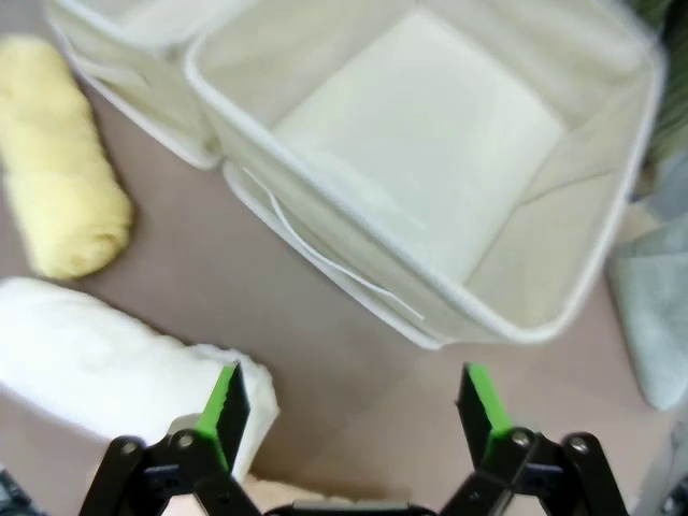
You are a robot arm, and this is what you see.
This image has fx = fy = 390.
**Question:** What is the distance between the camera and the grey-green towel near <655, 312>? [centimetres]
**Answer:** The depth is 27.0 cm.

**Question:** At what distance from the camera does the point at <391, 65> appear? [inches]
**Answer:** The depth is 12.7 in.

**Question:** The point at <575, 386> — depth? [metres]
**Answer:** It's 0.302 m away.

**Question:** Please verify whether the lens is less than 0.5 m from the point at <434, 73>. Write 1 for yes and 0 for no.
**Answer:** 1

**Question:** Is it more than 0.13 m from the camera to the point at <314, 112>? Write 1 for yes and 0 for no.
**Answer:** 1

